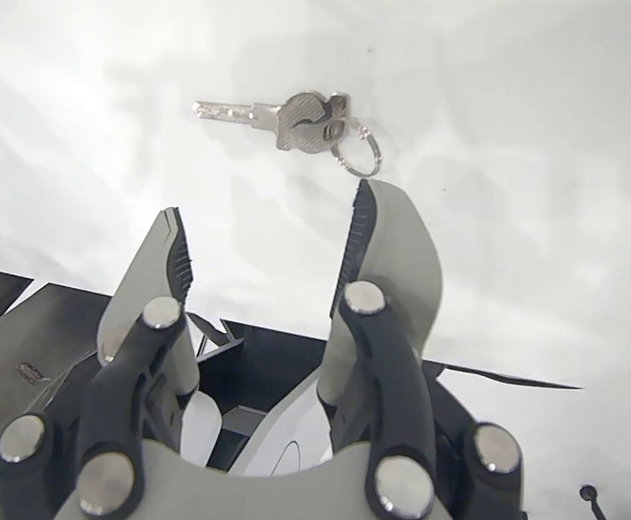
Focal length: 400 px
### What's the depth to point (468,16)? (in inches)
4.2 inches

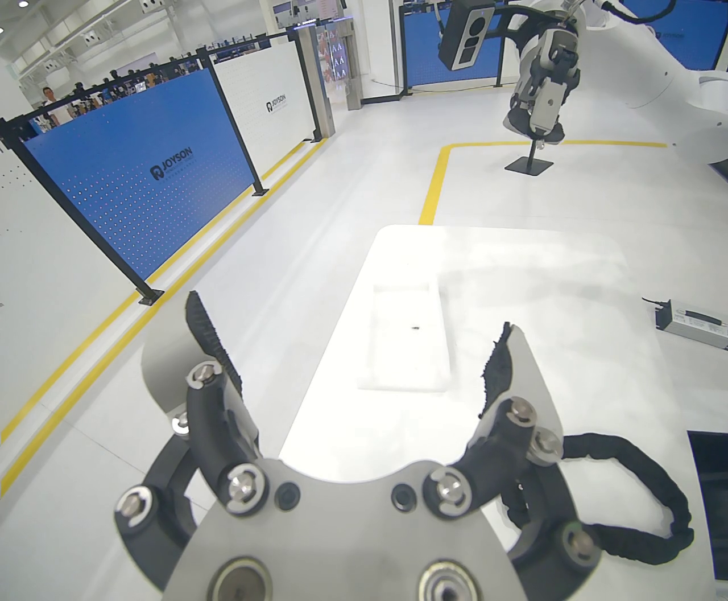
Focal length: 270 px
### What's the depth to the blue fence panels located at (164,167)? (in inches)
72.3 inches

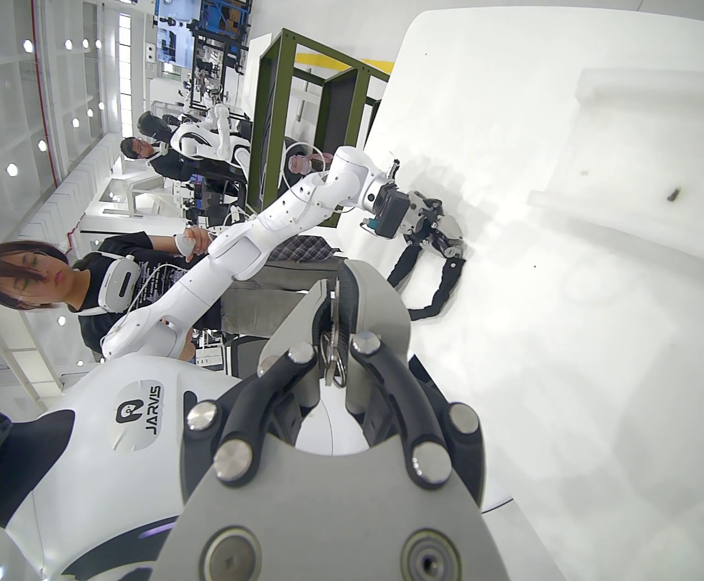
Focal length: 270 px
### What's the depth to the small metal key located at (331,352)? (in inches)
4.5 inches

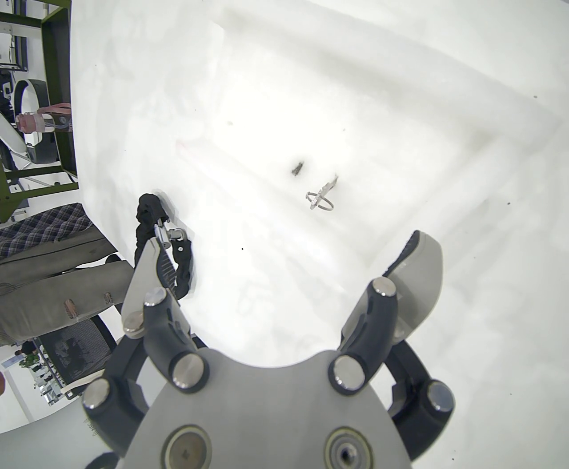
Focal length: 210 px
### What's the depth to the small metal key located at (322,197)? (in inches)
7.8 inches

